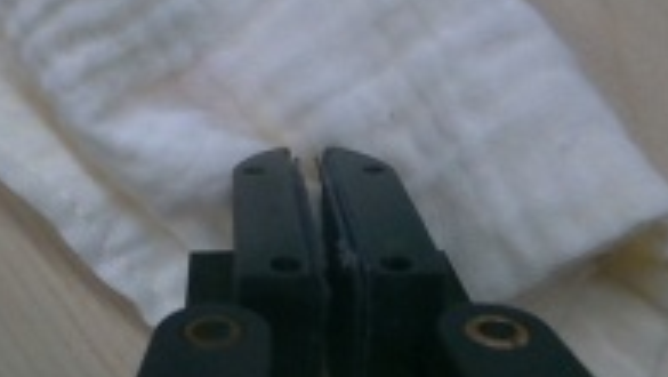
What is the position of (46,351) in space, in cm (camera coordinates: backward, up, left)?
(-11.3, -2.6, 4.5)

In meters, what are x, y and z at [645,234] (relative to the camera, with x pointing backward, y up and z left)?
(-0.097, -0.006, -0.038)

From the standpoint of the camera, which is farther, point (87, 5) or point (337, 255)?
point (87, 5)

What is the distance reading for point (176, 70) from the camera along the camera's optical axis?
117 mm

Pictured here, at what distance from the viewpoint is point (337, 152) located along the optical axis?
101mm

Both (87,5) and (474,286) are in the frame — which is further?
(87,5)

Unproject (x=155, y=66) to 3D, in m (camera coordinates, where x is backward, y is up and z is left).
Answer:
(-0.117, 0.020, 0.029)

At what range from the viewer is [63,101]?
11.4 cm

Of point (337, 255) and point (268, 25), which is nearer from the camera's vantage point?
point (337, 255)

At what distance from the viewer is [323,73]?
11.2 cm

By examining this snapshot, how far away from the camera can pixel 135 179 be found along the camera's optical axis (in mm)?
105

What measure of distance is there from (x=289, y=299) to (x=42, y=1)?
0.078m

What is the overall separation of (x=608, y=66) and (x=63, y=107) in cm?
8.7

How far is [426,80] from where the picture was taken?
0.108m

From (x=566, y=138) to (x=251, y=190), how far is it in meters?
0.042

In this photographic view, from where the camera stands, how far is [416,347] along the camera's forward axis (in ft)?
0.251

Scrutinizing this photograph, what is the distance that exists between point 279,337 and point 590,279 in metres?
0.043

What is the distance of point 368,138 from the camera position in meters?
0.106

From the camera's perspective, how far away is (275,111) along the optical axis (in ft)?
0.362

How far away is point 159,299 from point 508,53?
60 millimetres

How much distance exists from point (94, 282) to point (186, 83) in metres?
0.034
